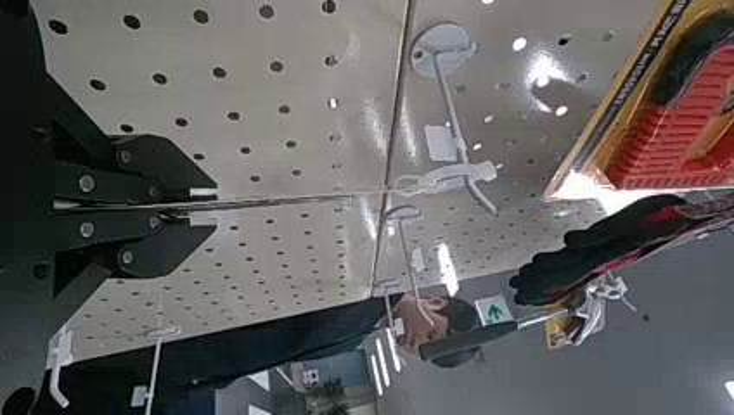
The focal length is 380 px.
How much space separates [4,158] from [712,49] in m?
0.21

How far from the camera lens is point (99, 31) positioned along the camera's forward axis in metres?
0.16

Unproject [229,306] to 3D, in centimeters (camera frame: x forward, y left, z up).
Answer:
(43.8, 16.4, -11.2)

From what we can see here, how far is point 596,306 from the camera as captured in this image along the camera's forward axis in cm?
49.0

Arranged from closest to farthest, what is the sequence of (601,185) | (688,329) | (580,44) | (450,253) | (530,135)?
(601,185), (580,44), (530,135), (450,253), (688,329)

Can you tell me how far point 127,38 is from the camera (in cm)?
16.8

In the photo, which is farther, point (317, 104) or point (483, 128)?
point (483, 128)

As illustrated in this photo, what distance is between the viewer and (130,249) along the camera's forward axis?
0.353 ft

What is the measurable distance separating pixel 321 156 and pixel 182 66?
10.2cm

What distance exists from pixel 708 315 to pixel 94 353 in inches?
70.15

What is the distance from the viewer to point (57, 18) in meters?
0.16

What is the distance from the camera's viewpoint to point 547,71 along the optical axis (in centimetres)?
24.0

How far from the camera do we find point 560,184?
0.19 m

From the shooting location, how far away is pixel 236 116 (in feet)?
0.71

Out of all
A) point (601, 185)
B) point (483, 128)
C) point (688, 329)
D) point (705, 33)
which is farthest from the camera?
point (688, 329)

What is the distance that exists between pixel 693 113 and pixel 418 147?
15.5cm

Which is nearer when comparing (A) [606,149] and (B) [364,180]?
(A) [606,149]

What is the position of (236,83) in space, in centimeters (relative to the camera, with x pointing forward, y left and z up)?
(19.9, 7.1, 6.8)

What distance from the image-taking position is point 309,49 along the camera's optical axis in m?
0.19

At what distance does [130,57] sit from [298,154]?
4.22 inches

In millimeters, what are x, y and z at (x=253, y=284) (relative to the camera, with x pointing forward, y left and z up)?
(404, 125, -78)

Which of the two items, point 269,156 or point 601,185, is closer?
point 601,185

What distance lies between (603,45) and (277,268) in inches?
12.94
